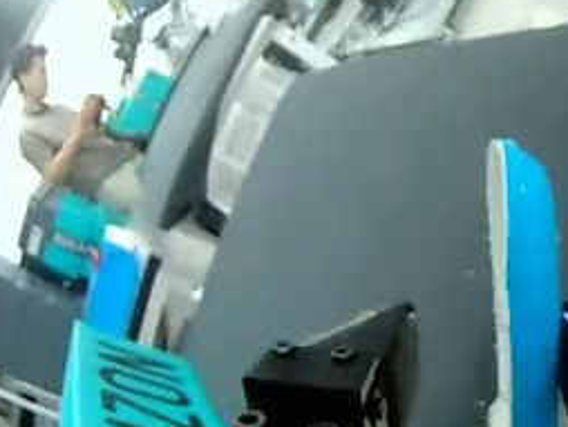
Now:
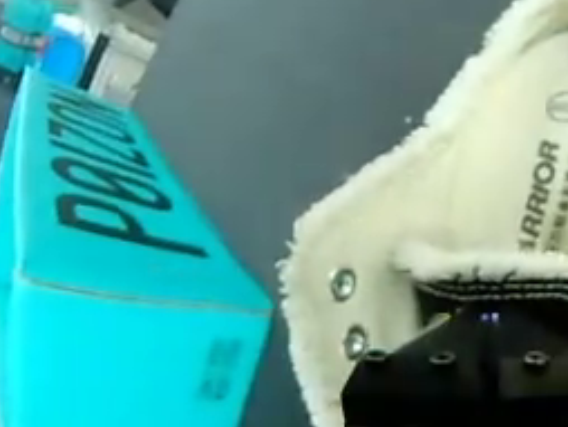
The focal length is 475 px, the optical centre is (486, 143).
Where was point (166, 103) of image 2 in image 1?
[216, 363]
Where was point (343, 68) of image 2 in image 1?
hidden
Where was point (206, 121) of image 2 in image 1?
hidden
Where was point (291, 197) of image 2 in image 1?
out of view
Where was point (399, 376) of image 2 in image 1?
on the gripper
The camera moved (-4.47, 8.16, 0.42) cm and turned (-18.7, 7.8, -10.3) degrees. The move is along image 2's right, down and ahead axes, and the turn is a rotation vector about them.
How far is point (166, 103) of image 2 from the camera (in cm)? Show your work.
Match in image 1: (216, 363)
Lens distortion: too large to triangulate
Estimated depth ≈ 40.1 cm
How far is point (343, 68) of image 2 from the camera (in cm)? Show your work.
Match in image 1: hidden, so can't triangulate
Estimated depth ≈ 27.7 cm
